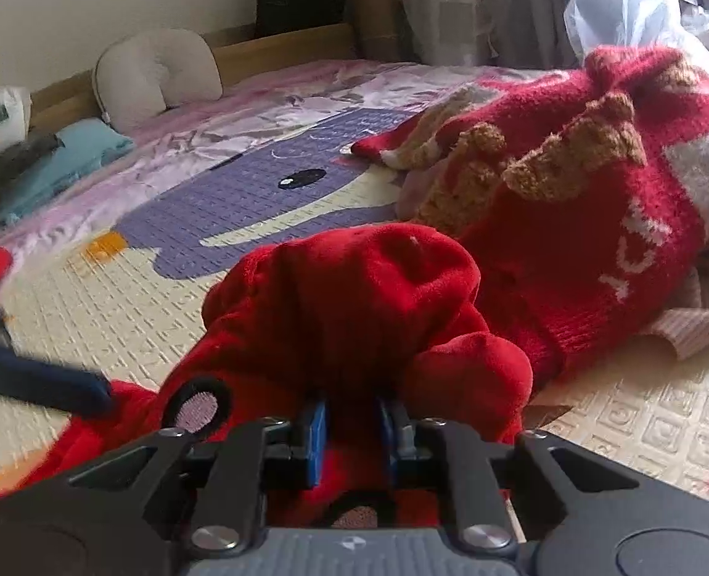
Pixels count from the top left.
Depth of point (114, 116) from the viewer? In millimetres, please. Maybe 1079 millimetres.
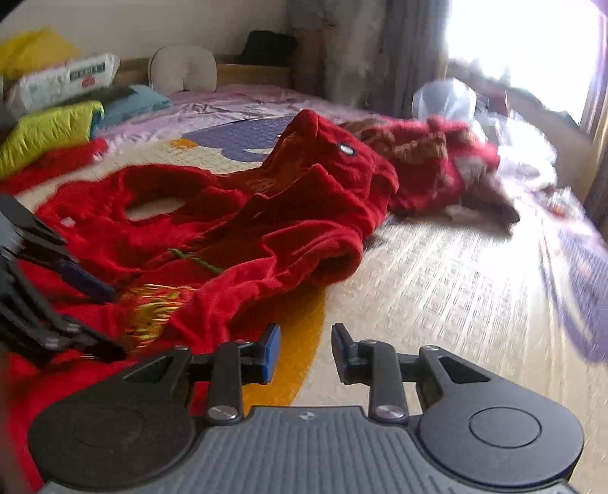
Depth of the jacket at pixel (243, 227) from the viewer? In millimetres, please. Maybe 250 millimetres.
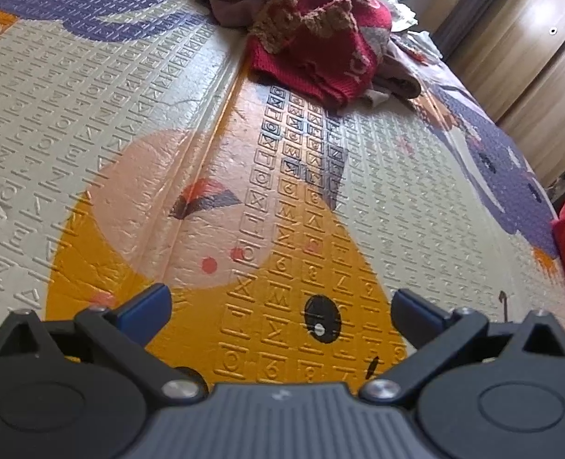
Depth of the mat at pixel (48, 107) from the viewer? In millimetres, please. Maybe 220 millimetres.
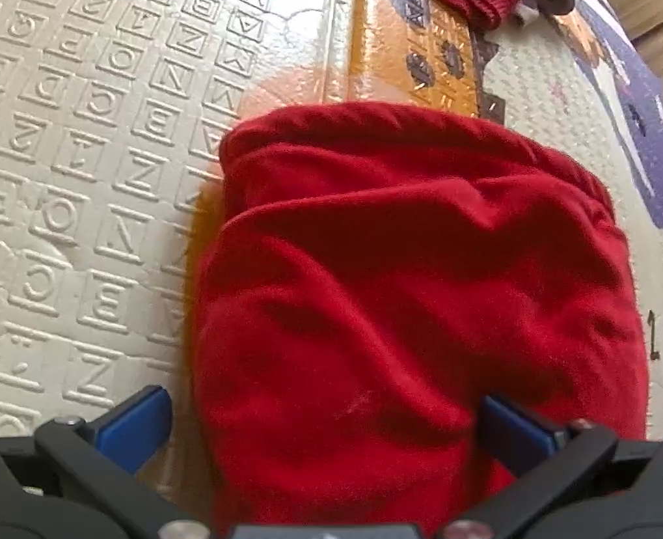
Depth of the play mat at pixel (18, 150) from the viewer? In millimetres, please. Maybe 146 millimetres.
